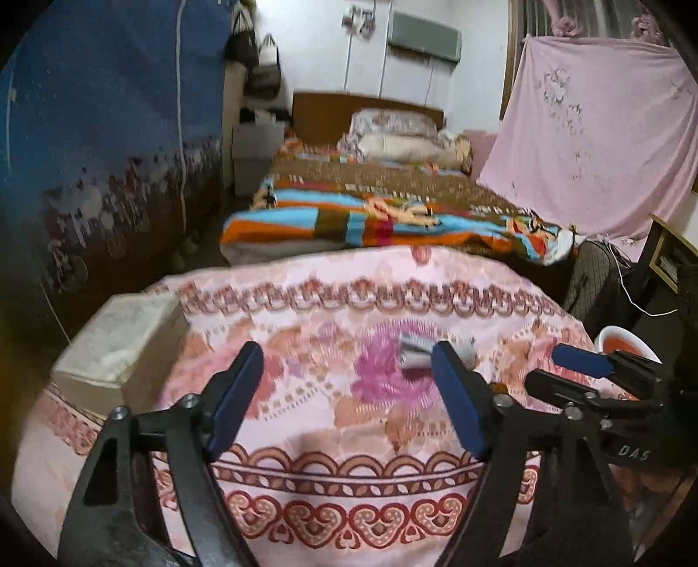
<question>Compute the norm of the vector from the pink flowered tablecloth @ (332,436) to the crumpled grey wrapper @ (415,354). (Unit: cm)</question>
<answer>about 8.1 centimetres</answer>
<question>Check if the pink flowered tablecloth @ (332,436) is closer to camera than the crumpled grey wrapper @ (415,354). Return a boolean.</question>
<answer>true</answer>
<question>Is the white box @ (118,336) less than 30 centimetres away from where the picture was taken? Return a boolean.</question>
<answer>true</answer>
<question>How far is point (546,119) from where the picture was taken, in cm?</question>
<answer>about 102.9 centimetres</answer>
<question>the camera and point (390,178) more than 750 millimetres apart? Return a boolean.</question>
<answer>true</answer>
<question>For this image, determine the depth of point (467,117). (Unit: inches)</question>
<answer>about 73.3 inches</answer>
